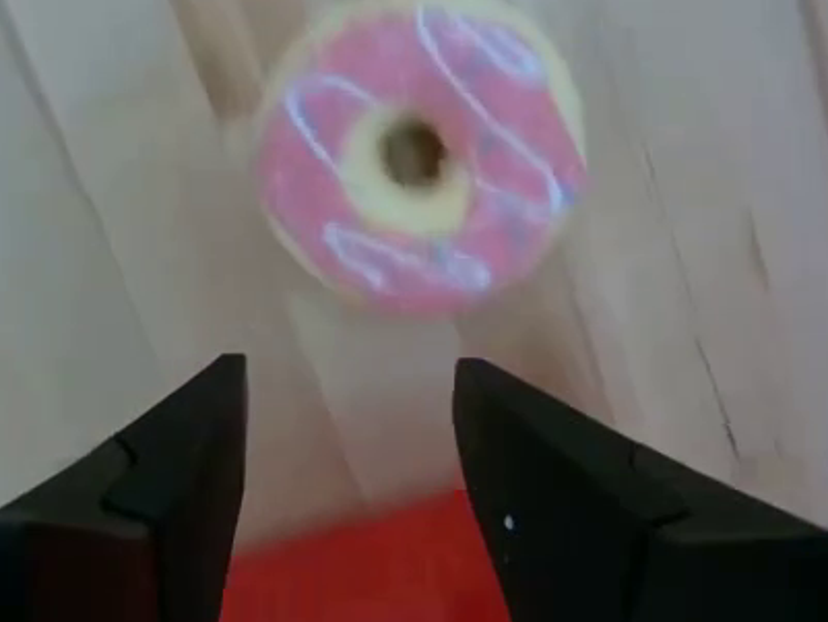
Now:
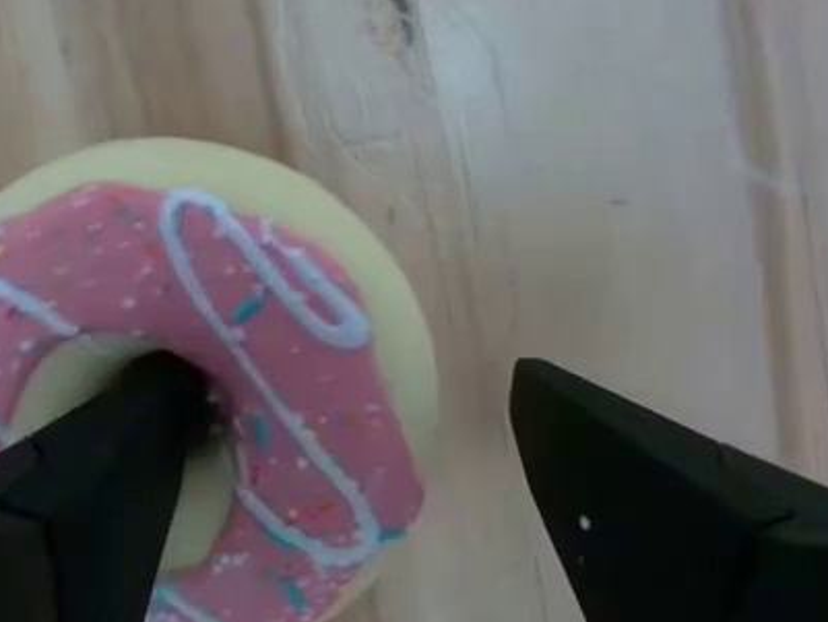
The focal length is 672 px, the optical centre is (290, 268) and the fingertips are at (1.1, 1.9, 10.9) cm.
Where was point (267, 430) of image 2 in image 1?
[488, 142]
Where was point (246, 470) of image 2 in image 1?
[481, 166]
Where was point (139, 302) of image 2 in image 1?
[408, 77]
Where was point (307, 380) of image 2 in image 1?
[511, 102]
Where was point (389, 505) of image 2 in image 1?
[565, 176]
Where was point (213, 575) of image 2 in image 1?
[469, 234]
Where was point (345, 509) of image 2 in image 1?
[543, 179]
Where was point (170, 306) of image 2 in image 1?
[426, 76]
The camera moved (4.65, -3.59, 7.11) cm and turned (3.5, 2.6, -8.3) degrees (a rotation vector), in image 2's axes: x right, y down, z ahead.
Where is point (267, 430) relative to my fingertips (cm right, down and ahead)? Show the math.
Same point in image 1: (488, 142)
Lens distortion: small
Corrected for the turn = (488, 142) rotated by (-3.5, -2.6, 8.3) degrees = (467, 212)
Shift in y = 212 - 430 = -218 px
Pixels from centre = 212 - 268 = -56 px
Depth = (focal length · move down - pixels from centre · move ahead) / shift = (672 · (-3.59) - (-56) · 7.11) / (-218) = (-2412.48 - (-398.16)) / (-218) = -2014.32 / (-218) = 9.2 cm
Right of the camera = (x - centre x) · depth / focal length = (267 - 290) · 9.2 / 672 = -0.3 cm
Down from the camera = (y - centre y) · depth / focal length = (430 - 268) · 9.2 / 672 = 2.2 cm
From the fingertips = (right, down, depth) - fingertips = (-0.3, 2.2, 9.2) - (1.1, 1.9, 10.9) = (-1.4, 0.3, -1.7) cm
If I closed now, would that point be between the fingertips? yes
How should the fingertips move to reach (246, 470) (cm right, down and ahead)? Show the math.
Same point in image 1: (481, 166)
Lens distortion: small
Corrected for the turn = (481, 166) rotated by (-3.5, -2.6, 8.3) degrees = (457, 234)
Shift in y = 234 - 470 = -236 px
Pixels from centre = 234 - 268 = -34 px
Depth = (focal length · move down - pixels from centre · move ahead) / shift = (672 · (-3.59) - (-34) · 7.11) / (-236) = (-2412.48 - (-241.74)) / (-236) = -2170.74 / (-236) = 9.2 cm
Right of the camera = (x - centre x) · depth / focal length = (246 - 290) · 9.2 / 672 = -0.6 cm
Down from the camera = (y - centre y) · depth / focal length = (470 - 268) · 9.2 / 672 = 2.8 cm
From the fingertips = (right, down, depth) - fingertips = (-0.6, 2.8, 9.2) - (1.1, 1.9, 10.9) = (-1.7, 0.9, -1.7) cm
If I closed now, would that point be between the fingertips? yes
